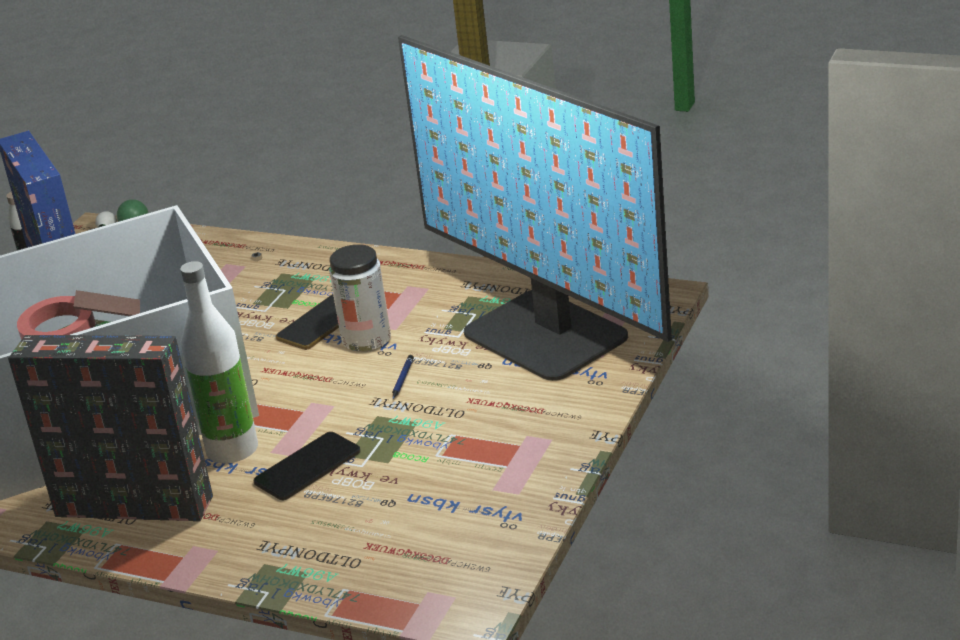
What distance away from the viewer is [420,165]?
2.69 metres

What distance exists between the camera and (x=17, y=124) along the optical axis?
5.41m

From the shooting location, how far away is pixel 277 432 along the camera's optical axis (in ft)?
8.17

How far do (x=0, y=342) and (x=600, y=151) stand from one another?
0.98 meters

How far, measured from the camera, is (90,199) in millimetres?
4895

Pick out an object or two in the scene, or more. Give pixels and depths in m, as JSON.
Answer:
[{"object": "box", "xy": [112, 426], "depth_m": 2.265}, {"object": "bottle", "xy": [215, 375], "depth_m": 2.361}]

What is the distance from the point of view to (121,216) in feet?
10.01

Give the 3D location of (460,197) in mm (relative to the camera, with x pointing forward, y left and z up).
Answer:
(2646, 30, 189)

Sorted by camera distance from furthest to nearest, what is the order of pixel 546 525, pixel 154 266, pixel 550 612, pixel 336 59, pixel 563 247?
pixel 336 59 > pixel 550 612 > pixel 154 266 > pixel 563 247 > pixel 546 525

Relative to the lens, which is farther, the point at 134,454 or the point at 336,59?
the point at 336,59

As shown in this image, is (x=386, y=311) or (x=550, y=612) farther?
(x=550, y=612)

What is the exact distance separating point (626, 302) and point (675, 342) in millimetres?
187

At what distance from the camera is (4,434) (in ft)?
7.79

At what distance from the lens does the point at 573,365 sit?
254.0cm

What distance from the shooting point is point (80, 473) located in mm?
2320

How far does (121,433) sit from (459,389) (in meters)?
0.52

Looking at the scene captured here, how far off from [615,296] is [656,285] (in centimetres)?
9.8

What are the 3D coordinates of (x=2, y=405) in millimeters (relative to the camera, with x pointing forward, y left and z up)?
(2355, 655, -117)
